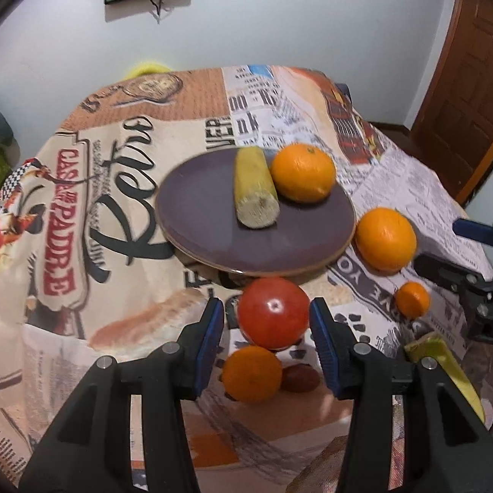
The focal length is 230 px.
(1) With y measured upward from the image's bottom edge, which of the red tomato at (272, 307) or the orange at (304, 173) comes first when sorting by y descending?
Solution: The orange.
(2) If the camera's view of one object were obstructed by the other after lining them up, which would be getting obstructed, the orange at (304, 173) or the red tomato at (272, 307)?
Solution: The orange.
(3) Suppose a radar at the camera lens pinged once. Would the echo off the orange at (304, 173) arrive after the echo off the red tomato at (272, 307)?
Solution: Yes.
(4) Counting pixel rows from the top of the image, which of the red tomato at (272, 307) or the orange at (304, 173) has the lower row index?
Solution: The orange.
